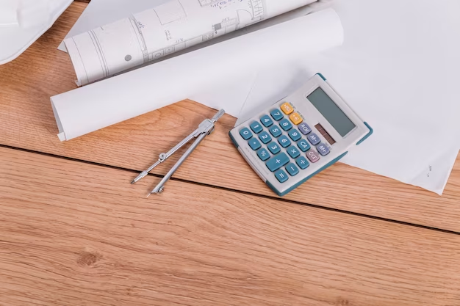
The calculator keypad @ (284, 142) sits 82 centimetres from the camera.
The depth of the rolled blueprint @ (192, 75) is 85 centimetres.
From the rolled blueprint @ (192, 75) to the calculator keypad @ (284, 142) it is 13 centimetres.
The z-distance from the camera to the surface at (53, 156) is 81 centimetres.
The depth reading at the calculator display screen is 84 centimetres.
